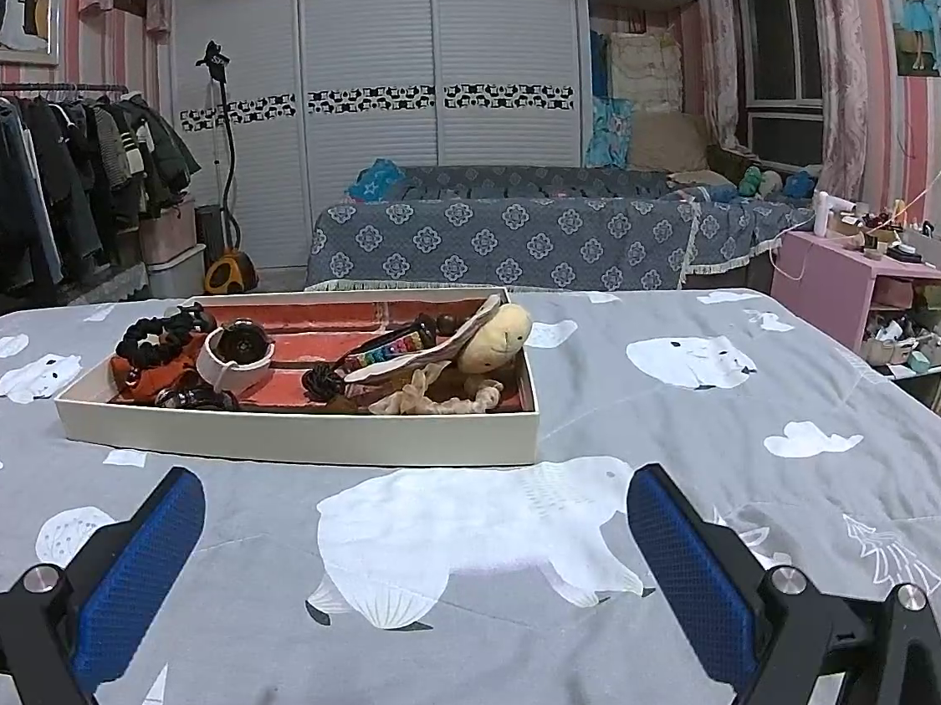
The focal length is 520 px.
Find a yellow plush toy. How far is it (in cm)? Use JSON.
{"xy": [494, 334], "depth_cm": 32.9}
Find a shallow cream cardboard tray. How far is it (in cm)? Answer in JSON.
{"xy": [328, 443], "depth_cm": 28.7}
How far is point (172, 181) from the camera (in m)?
2.42
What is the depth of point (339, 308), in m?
0.51
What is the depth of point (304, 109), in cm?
331.1
